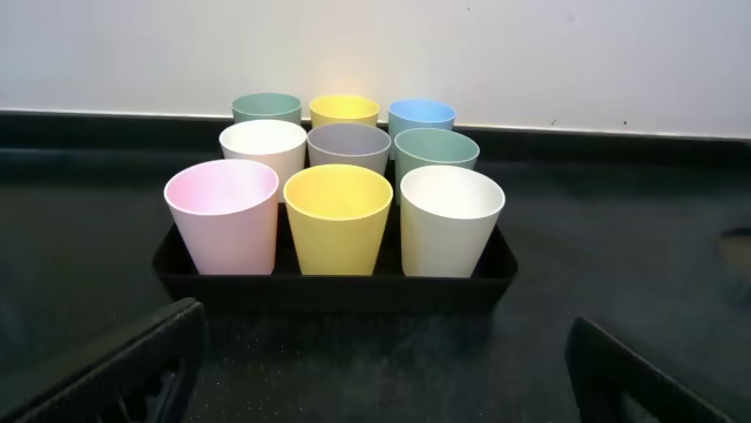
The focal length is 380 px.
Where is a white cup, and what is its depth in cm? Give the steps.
Pixel: (452, 197)
Endpoints: (452, 166), (452, 276)
Size in pixels = 276 - 166 = 110 px
Actual size ≈ 8.5 cm
Distance from the camera = focal length × actual size / size in pixels = 380 × 8.5 / 110 = 29.4 cm
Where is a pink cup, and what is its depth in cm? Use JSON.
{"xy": [220, 194], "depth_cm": 29.1}
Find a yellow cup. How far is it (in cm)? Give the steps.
Pixel: (337, 194)
Endpoints: (338, 165), (338, 274)
Size in pixels = 274 - 165 = 109 px
Actual size ≈ 8.2 cm
Distance from the camera = focal length × actual size / size in pixels = 380 × 8.2 / 109 = 28.6 cm
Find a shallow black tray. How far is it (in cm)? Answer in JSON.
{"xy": [384, 293], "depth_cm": 27.1}
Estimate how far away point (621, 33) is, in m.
0.439
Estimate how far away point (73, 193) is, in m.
0.406
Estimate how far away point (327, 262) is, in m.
0.264
